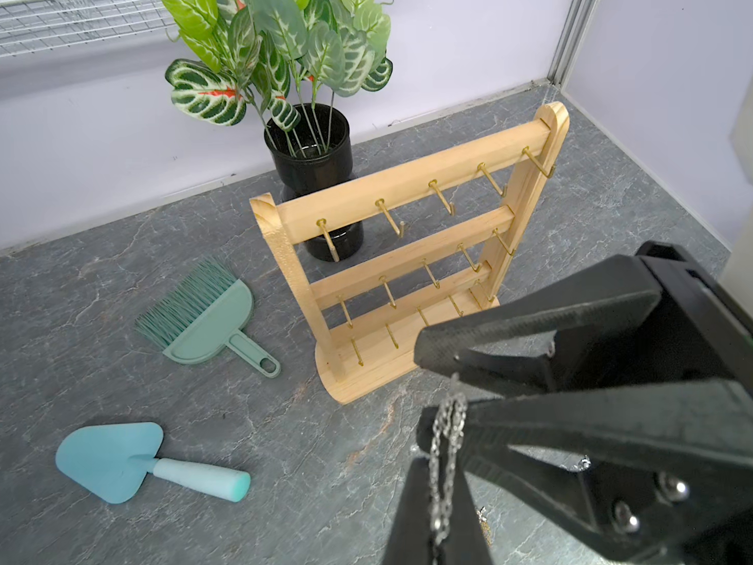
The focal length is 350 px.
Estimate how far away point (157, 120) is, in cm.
49.6
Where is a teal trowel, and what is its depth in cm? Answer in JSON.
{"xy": [104, 455], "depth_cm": 36.9}
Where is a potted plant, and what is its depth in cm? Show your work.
Position in the image: (272, 35)
Edges: (172, 92), (386, 82)
Apparent span = √((386 - 172)² + (92 - 82)²) = 214 px
Real span ≈ 21.6 cm
Depth = focal length × real span / apparent span = 350 × 21.6 / 214 = 35.3 cm
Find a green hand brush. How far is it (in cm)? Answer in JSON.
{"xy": [193, 324], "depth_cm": 45.0}
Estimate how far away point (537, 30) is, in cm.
71.2
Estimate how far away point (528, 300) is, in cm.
11.0
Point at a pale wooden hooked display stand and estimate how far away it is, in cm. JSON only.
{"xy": [412, 181], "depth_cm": 23.4}
